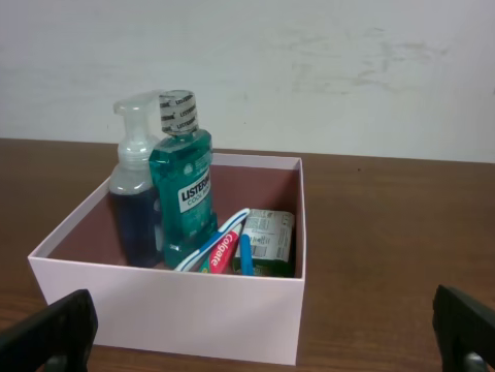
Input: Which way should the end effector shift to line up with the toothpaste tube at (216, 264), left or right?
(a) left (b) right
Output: (a) left
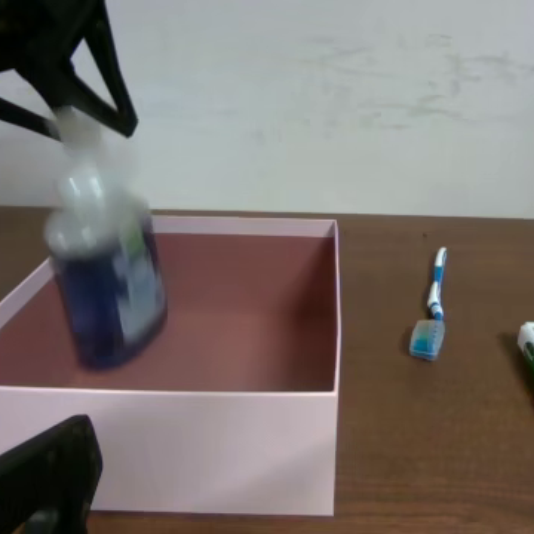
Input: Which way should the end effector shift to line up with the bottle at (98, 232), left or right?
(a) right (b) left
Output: (b) left
